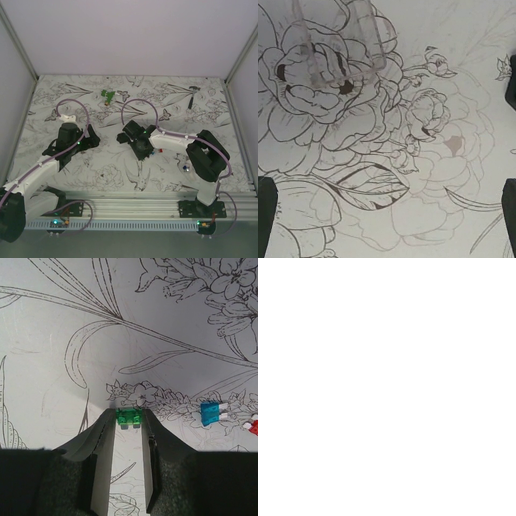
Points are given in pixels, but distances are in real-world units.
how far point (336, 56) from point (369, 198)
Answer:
3.2 inches
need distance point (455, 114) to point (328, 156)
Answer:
3.3 inches
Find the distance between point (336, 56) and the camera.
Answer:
8.5 inches
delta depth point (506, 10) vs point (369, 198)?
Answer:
1.4 inches
